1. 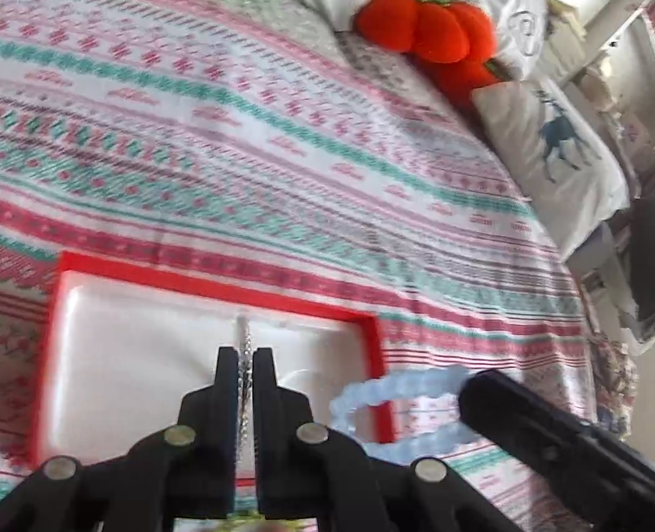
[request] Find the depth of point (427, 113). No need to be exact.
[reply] roughly 482 millimetres
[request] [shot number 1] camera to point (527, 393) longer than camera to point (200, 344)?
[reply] nope
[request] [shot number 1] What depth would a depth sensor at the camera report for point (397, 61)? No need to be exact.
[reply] roughly 693 millimetres
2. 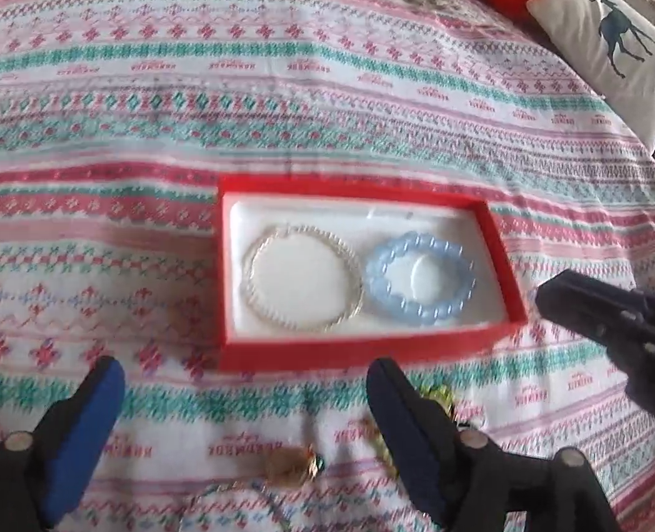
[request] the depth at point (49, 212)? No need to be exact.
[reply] roughly 184 millimetres
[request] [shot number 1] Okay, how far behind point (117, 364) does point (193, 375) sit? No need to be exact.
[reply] roughly 22 millimetres
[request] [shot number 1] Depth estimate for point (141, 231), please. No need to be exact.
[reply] roughly 204 millimetres
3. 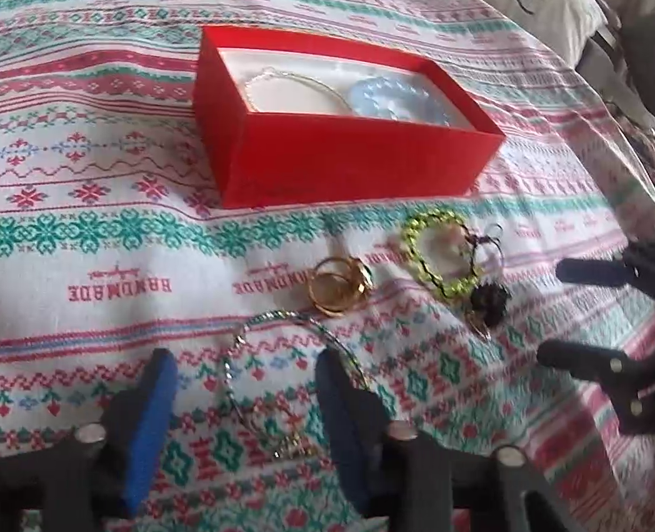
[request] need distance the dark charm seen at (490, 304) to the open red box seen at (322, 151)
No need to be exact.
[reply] roughly 122 millimetres
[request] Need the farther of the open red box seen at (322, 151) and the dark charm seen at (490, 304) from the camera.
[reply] the dark charm
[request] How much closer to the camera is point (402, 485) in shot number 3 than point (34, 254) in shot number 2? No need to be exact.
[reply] 106 millimetres
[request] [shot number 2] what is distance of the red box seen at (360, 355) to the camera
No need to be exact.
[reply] roughly 195 millimetres
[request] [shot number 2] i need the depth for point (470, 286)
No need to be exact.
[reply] roughly 227 millimetres
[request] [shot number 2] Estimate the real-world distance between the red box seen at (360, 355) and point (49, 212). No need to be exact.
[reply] roughly 197 millimetres
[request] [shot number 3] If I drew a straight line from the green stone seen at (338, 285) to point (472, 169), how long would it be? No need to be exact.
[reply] roughly 132 millimetres
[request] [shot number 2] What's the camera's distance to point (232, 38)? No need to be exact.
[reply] roughly 309 millimetres
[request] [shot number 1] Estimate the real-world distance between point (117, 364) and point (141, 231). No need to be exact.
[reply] roughly 91 millimetres
